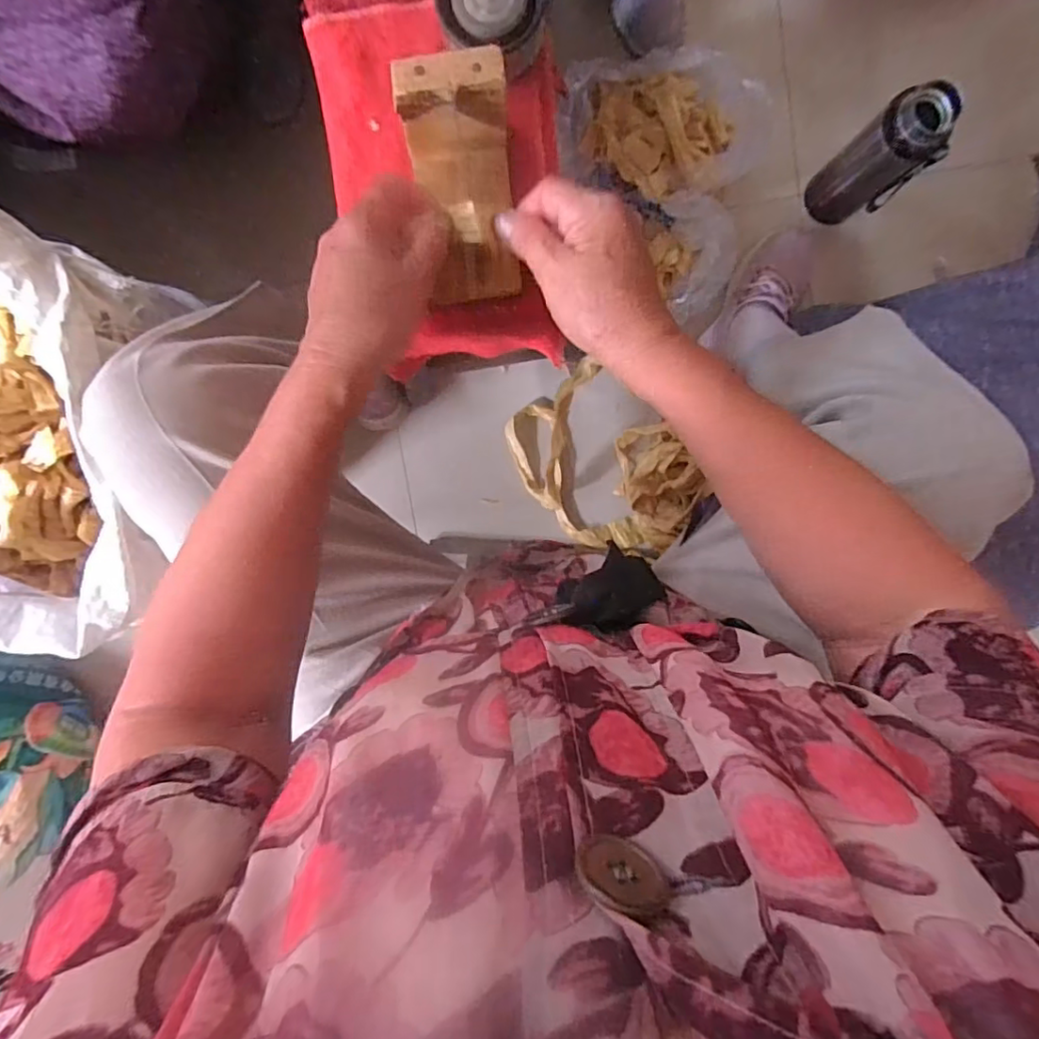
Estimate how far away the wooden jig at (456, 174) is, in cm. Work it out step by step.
Edges: (443, 51), (474, 302)
Physical size ≈ 14.7 cm
Size in pixels = √((474 - 443)² + (302 - 51)²) = 253 px
Focal length ≈ 590 px
Depth = focal length · physical size / size in pixels = 590 · 14.7 / 253 = 34.3 cm
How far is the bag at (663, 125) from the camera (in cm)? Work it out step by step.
Edges: (560, 120), (766, 120)
Physical size ≈ 25.1 cm
Size in pixels = 766 - 560 = 206 px
Depth = focal length · physical size / size in pixels = 590 · 25.1 / 206 = 71.9 cm
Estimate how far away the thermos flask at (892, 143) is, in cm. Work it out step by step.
Edges: (819, 224), (957, 88)
Physical size ≈ 22.6 cm
Size in pixels = √((957 - 819)² + (224 - 88)²) = 194 px
Depth = focal length · physical size / size in pixels = 590 · 22.6 / 194 = 68.7 cm
